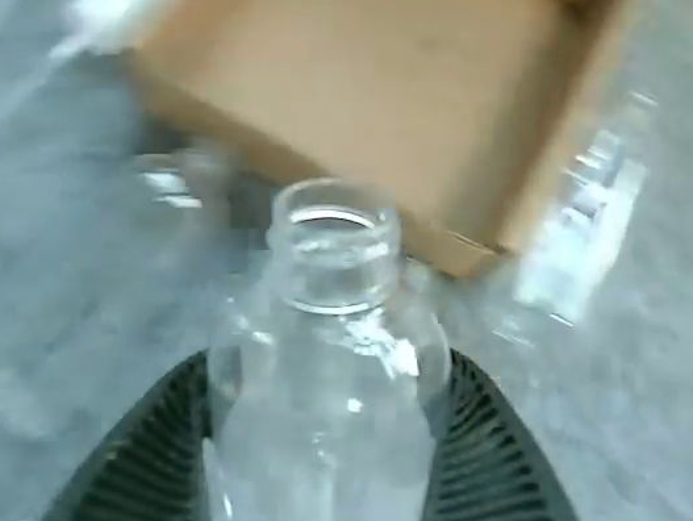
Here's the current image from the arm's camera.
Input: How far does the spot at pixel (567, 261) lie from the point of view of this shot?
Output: around 24.2 cm
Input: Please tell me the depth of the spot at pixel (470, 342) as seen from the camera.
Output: around 22.7 cm
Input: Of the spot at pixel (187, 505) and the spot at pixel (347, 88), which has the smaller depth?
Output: the spot at pixel (187, 505)
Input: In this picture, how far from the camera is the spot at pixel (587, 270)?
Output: around 24.1 cm
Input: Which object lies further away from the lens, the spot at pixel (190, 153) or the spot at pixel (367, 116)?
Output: the spot at pixel (367, 116)
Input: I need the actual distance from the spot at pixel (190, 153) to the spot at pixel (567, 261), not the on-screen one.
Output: around 15.4 cm
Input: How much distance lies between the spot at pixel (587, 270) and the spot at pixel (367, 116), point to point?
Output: around 11.0 cm
